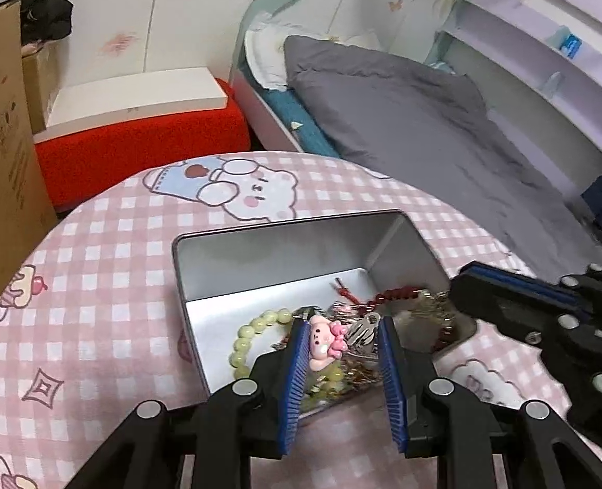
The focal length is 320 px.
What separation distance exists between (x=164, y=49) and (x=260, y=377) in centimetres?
130.4

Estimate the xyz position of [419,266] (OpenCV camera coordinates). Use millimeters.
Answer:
(73, 14, 190)

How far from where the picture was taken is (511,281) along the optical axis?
102 millimetres

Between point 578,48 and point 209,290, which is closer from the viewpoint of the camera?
point 209,290

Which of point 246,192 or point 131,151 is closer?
point 246,192

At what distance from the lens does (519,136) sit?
1.27 meters

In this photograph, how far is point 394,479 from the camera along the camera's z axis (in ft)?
0.48

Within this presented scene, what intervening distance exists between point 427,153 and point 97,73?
120.7cm

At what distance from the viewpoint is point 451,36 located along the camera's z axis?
142.9 centimetres

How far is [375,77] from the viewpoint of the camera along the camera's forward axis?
108.8 centimetres

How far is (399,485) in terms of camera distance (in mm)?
144

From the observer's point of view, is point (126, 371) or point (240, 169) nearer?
point (126, 371)

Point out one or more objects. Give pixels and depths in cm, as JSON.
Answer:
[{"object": "silver tin box", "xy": [289, 259], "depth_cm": 19.4}, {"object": "round table", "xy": [97, 290], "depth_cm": 17.8}]

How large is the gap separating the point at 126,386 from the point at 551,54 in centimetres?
176.9

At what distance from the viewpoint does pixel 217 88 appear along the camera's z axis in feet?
3.34

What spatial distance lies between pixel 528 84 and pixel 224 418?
166.1cm

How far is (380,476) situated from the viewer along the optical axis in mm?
147

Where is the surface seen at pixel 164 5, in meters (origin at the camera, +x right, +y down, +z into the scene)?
(-0.527, -0.845, 0.843)
